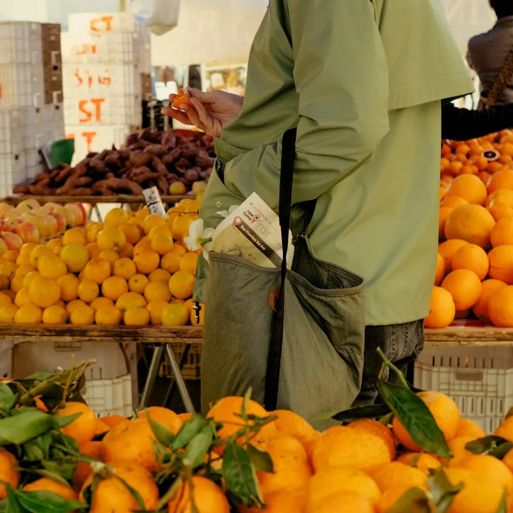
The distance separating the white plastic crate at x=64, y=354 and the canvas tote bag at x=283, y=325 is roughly 3.8 feet.
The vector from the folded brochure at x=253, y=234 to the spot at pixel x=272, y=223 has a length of 0.2 feet.
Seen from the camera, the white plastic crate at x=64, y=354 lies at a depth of 12.5 feet.
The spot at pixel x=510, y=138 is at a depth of 17.9 feet.
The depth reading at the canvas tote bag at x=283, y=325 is 9.4 feet.
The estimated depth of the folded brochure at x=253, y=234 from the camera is 9.5 feet.
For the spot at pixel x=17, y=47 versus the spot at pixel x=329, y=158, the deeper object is the spot at pixel x=17, y=47.
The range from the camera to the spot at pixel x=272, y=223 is 9.5 feet.
